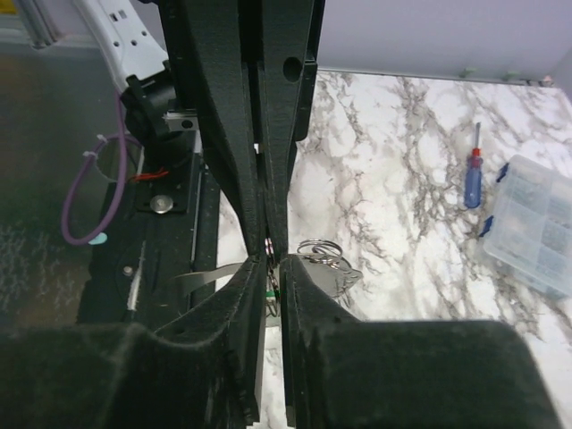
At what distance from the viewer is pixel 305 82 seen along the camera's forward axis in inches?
6.82

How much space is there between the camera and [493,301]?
1.540 ft

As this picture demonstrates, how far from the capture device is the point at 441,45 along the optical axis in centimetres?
71.0

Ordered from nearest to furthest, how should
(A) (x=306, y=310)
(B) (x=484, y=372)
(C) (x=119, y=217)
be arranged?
(B) (x=484, y=372)
(A) (x=306, y=310)
(C) (x=119, y=217)

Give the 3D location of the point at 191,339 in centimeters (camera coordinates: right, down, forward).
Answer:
(-1.8, 2.3, 6.5)

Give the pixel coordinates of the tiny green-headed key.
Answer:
[273,291]

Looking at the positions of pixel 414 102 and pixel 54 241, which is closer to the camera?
pixel 54 241

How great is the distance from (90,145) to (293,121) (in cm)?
48.8

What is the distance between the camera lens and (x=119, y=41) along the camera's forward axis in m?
0.380

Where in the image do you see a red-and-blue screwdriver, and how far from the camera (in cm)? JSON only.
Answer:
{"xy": [473, 174], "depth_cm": 56.3}

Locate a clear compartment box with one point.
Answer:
(535,222)

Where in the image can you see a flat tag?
[327, 275]

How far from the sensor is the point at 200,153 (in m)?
0.546

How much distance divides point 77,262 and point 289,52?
413 millimetres

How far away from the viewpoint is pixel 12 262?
424 millimetres

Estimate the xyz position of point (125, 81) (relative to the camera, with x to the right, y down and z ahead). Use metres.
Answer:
(-0.183, -0.151, 0.389)

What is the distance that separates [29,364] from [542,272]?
22.03 inches

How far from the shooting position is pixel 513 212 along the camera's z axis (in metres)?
0.500

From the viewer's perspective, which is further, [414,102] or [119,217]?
[414,102]

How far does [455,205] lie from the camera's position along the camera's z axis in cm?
54.6

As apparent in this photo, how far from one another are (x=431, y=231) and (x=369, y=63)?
41.3 cm
